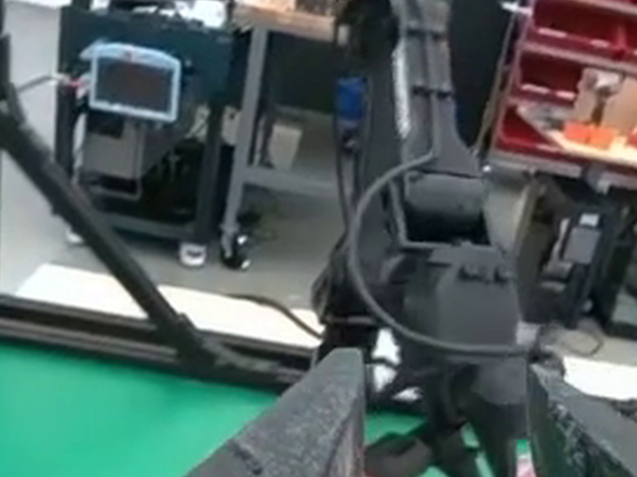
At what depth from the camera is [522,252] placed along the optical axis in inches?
124.63

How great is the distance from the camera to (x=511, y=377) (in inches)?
20.28

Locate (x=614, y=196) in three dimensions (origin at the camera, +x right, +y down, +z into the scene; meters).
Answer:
(1.177, -0.168, 2.947)

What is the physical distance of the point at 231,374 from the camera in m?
0.73

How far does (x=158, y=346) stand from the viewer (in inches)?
29.26

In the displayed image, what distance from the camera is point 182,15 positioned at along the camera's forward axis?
2.54 meters

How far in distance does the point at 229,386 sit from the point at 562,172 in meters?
2.75

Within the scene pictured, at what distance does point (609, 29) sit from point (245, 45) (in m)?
2.13

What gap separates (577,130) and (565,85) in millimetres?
1039

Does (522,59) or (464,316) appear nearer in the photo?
(464,316)

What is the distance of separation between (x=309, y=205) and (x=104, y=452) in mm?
3029

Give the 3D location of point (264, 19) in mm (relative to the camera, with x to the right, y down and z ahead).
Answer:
(-180, -745, 2608)

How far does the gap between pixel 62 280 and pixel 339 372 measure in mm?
793

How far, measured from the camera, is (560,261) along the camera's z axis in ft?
9.52

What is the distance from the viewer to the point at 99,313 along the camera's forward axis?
776 millimetres

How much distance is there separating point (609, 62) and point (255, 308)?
11.587ft

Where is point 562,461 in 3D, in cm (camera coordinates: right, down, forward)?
(2.9, 2.6, 8.7)

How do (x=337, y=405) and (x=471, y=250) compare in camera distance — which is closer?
(x=337, y=405)

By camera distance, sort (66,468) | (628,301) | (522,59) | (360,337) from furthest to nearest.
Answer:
(522,59), (628,301), (360,337), (66,468)

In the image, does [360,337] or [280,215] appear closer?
[360,337]

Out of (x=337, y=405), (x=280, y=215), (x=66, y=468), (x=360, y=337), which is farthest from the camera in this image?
(x=280, y=215)

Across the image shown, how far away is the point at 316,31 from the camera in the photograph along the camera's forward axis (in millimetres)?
2580

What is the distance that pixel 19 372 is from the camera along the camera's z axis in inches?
27.06
